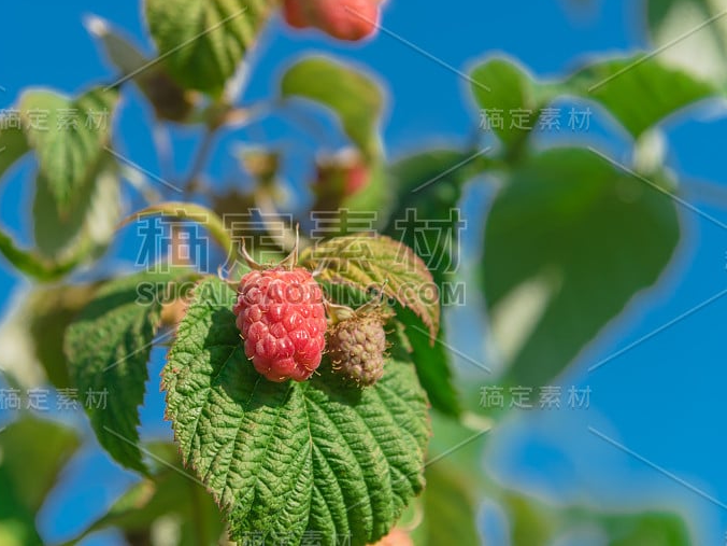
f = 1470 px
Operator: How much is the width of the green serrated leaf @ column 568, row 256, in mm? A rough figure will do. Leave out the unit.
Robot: 57
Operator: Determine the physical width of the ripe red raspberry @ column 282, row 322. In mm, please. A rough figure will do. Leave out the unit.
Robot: 16
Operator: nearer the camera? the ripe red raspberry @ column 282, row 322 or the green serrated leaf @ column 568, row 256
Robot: ripe red raspberry
